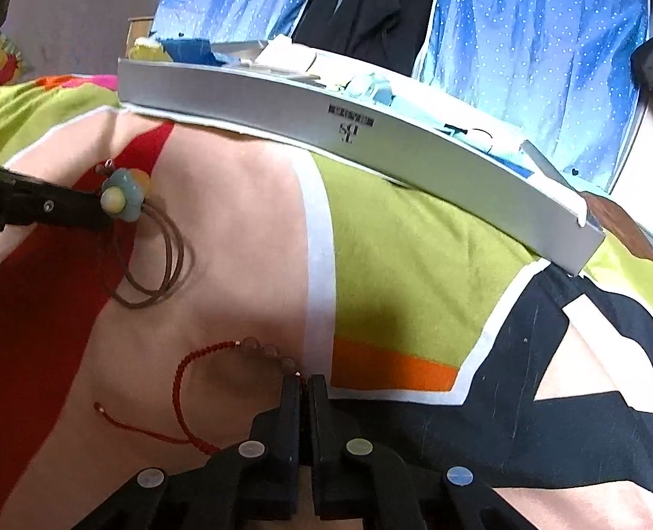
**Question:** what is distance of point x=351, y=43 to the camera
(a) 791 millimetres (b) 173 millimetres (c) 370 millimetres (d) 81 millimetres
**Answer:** a

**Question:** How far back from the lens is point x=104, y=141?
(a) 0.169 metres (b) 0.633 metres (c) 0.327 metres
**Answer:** a

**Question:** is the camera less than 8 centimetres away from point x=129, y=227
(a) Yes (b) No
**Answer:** b

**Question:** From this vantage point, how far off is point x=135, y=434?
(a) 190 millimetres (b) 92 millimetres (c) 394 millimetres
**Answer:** b

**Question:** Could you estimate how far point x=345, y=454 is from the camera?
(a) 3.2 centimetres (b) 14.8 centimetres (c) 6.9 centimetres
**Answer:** c

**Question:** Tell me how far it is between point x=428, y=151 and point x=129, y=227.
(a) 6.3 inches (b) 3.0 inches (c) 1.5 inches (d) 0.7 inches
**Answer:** a

